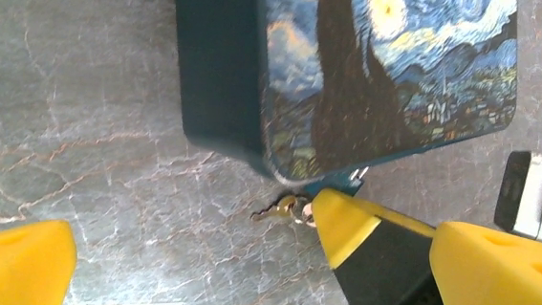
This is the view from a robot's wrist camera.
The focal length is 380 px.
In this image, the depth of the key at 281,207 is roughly 217 mm.
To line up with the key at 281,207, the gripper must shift right.
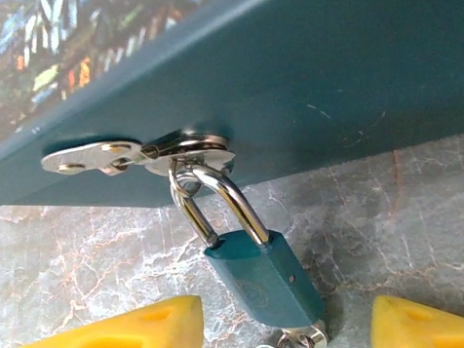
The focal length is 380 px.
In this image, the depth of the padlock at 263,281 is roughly 92 mm.
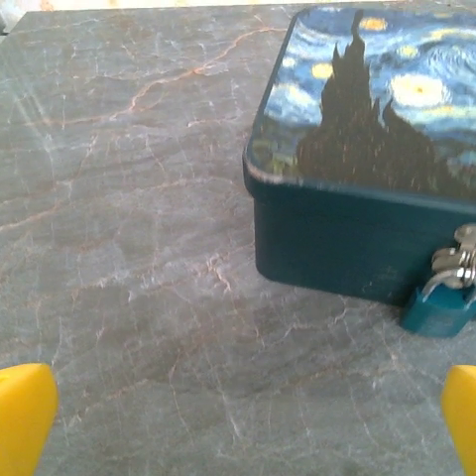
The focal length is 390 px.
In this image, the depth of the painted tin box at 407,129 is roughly 142 mm.
